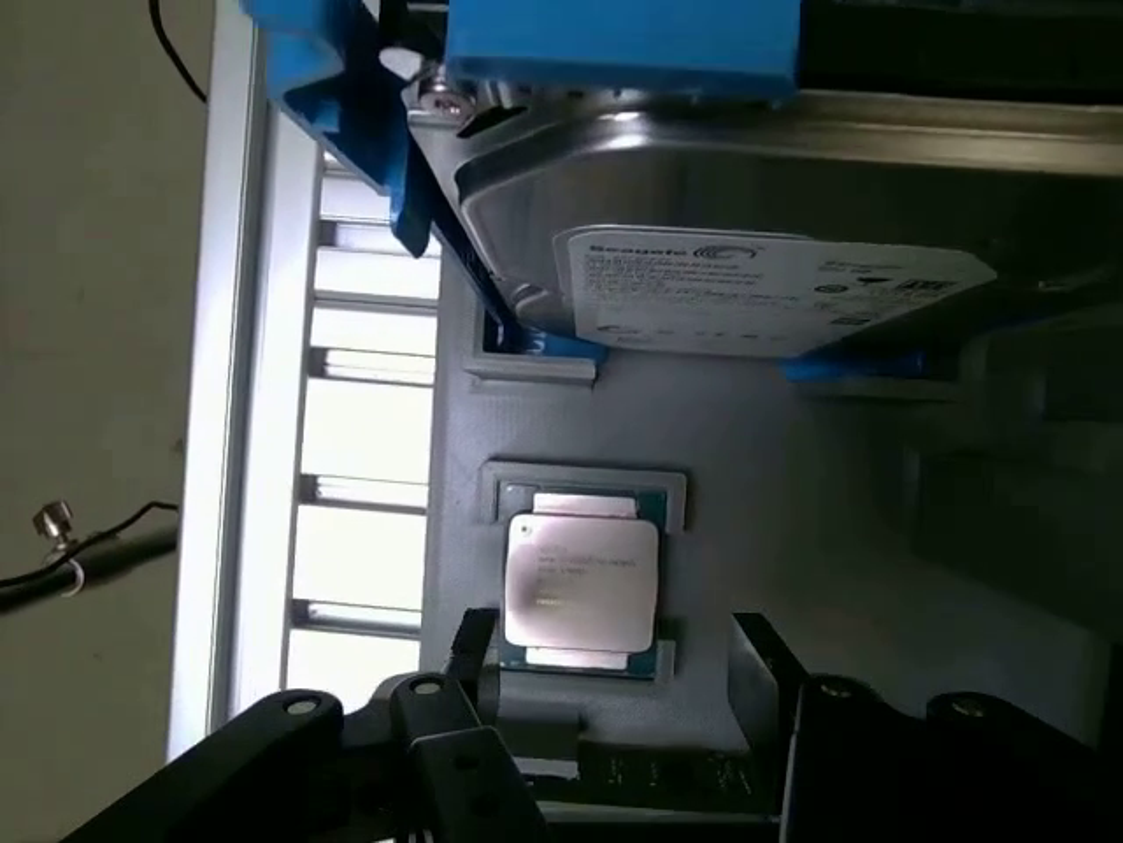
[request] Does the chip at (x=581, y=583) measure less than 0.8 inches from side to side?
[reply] no
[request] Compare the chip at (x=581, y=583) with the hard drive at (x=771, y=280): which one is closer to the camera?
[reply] the hard drive
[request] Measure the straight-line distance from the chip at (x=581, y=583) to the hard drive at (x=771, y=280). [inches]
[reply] approx. 4.4 inches
